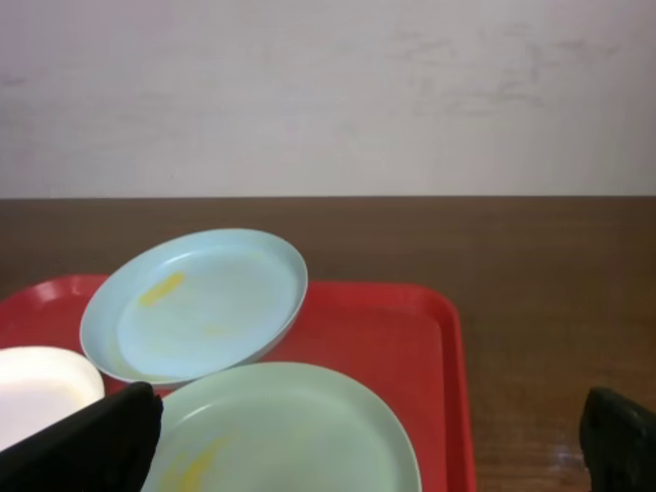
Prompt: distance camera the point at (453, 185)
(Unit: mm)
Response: Roughly 592 mm.

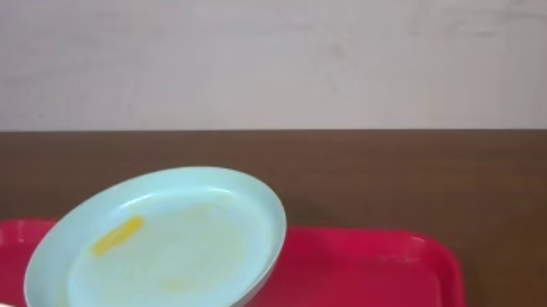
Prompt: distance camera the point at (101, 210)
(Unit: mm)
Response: Roughly 441 mm.

